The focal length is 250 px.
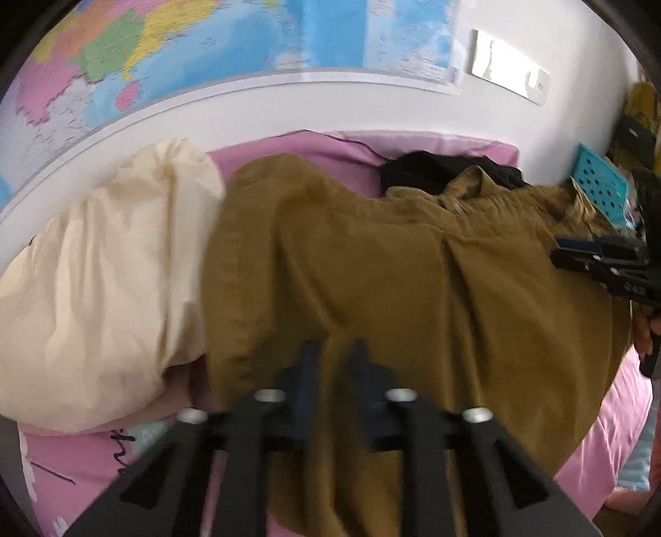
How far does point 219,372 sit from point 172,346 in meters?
0.032

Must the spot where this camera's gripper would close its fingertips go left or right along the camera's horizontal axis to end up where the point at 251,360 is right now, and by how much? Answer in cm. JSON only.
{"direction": "left", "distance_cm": 3.7}

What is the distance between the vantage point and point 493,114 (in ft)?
1.031

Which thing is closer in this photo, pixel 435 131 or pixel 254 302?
pixel 254 302

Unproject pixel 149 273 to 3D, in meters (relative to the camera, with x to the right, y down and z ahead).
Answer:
(-0.103, -0.005, 0.115)

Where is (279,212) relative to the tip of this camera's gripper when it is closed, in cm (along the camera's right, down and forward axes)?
(-3.2, -7.7, 1.5)

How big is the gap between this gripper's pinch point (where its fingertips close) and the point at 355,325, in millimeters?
18

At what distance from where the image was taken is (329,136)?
0.285 meters

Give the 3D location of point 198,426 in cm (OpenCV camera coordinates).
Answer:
(-4.1, 4.4, 6.0)

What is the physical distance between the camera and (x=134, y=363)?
0.325 ft

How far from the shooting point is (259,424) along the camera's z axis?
0.062 meters

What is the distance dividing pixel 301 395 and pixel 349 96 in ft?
1.070

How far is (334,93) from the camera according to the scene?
9.74 inches

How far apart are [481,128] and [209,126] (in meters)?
0.439

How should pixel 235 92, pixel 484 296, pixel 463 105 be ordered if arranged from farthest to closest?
pixel 463 105 → pixel 235 92 → pixel 484 296

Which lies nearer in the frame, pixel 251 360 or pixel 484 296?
pixel 251 360

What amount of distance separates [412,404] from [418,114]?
1.245 feet

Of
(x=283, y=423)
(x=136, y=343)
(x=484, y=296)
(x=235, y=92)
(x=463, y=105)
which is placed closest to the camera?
(x=283, y=423)

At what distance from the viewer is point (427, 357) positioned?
0.126 meters

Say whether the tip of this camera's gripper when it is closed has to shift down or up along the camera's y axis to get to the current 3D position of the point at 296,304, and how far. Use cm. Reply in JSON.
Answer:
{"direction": "up", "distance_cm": 2.3}

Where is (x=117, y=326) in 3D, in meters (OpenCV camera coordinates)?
(-0.115, 0.023, 0.098)

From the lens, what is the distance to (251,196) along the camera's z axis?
0.144 meters

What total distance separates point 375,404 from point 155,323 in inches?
4.42

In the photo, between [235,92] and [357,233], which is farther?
[235,92]

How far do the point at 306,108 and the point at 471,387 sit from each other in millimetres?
323

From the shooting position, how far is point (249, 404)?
7.1cm

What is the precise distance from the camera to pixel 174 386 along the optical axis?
0.462 ft
